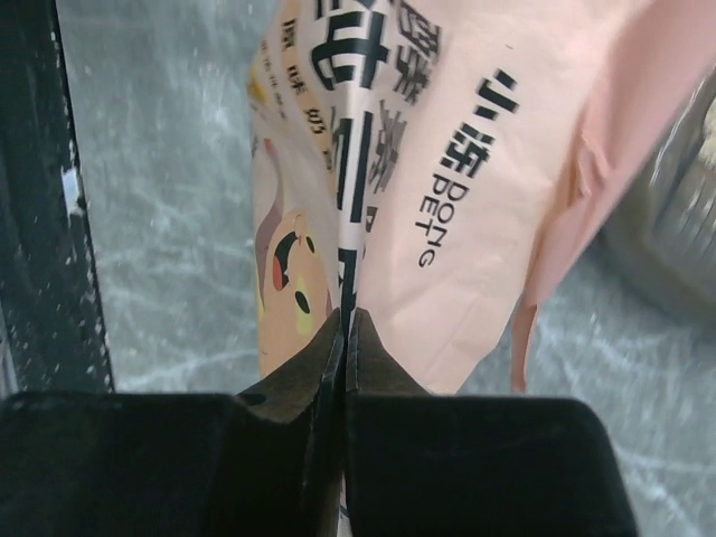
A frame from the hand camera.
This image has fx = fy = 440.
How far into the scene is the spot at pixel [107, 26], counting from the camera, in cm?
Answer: 27.2
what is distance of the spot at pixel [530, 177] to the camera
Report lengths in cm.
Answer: 14.7
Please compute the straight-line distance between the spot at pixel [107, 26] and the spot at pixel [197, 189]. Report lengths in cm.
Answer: 11.2
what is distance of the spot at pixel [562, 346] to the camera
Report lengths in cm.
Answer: 34.0
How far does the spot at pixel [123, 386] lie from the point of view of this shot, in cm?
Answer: 31.8
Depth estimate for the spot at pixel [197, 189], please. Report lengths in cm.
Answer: 29.5
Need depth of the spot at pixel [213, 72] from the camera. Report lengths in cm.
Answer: 28.2
